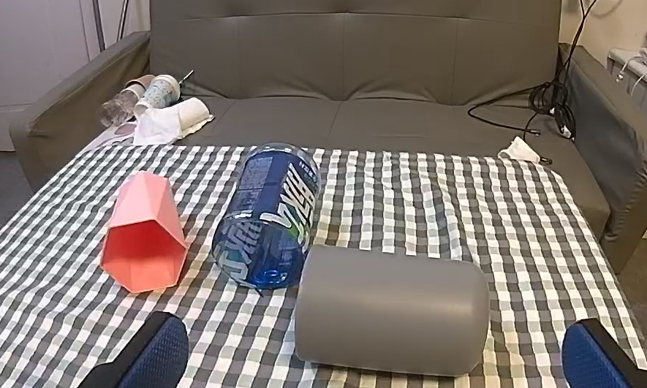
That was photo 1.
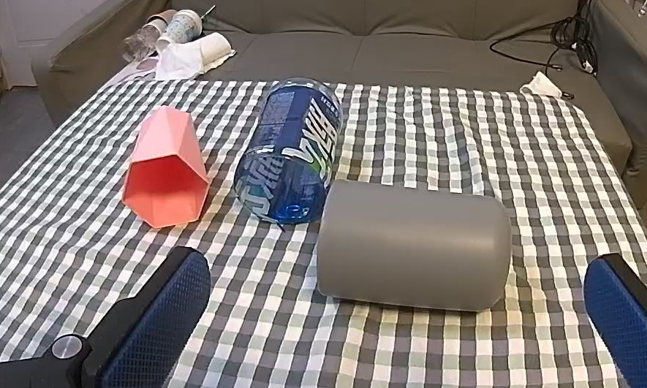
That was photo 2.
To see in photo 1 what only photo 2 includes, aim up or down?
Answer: down
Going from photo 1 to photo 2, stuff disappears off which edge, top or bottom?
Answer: top
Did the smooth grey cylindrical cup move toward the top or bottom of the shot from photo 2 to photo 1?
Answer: bottom
